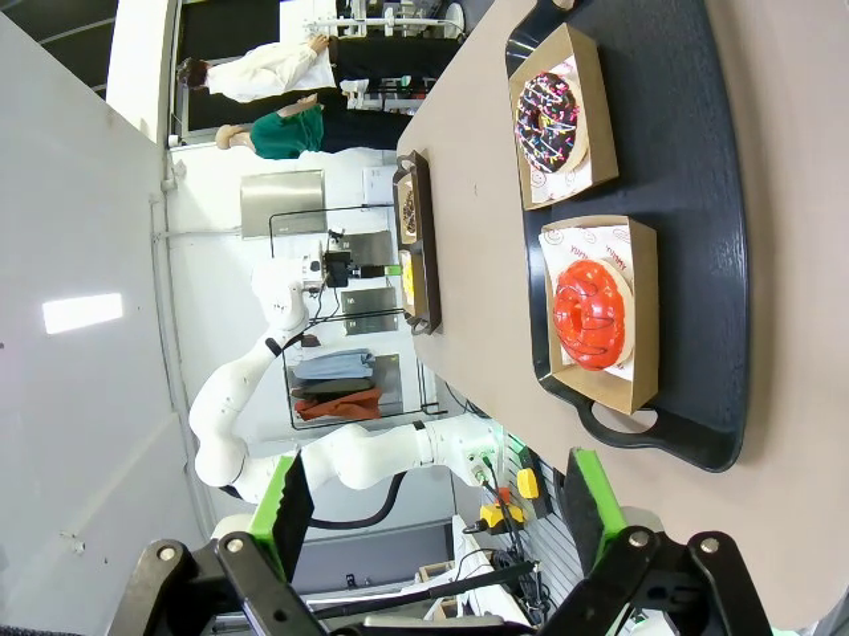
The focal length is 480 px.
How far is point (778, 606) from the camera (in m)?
0.214
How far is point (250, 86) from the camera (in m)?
2.096
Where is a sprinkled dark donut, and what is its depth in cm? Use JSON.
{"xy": [547, 109], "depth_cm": 37.3}
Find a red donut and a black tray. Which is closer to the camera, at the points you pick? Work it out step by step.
Red donut: pixel (593, 301), depth ≈ 35.0 cm
Black tray: pixel (679, 186), depth ≈ 28.8 cm
Depths: 28.8 < 35.0
Closer: black tray
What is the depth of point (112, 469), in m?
2.566
